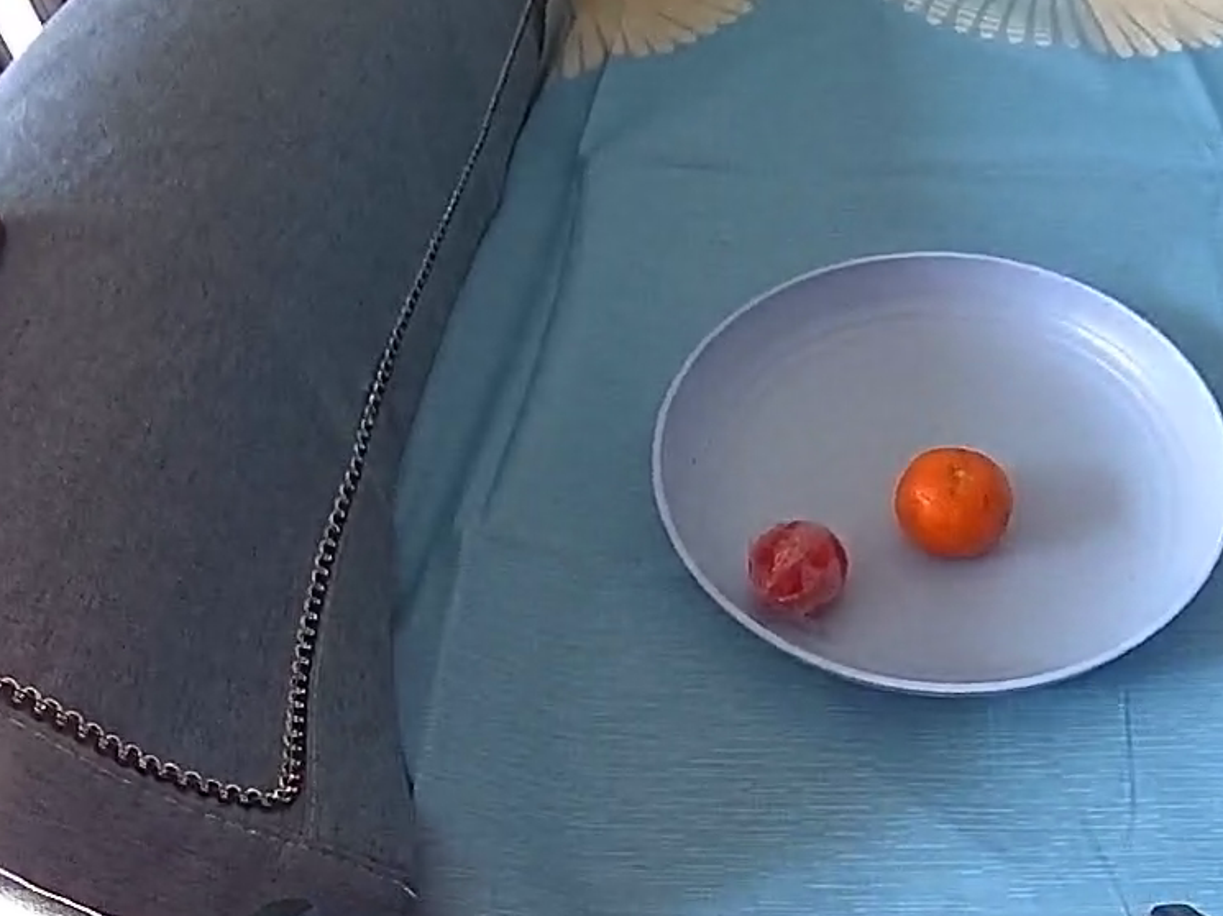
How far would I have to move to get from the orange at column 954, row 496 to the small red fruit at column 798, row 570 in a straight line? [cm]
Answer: A straight line from the orange at column 954, row 496 to the small red fruit at column 798, row 570 would be 5.7 centimetres long.
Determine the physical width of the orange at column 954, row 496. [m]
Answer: The breadth of the orange at column 954, row 496 is about 0.038 metres.
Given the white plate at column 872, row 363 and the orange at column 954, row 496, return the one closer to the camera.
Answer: Of the white plate at column 872, row 363 and the orange at column 954, row 496, nearest the camera position is the orange.
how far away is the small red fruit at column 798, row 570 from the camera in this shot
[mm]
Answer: Measured from the camera, the small red fruit at column 798, row 570 is 381 millimetres away.
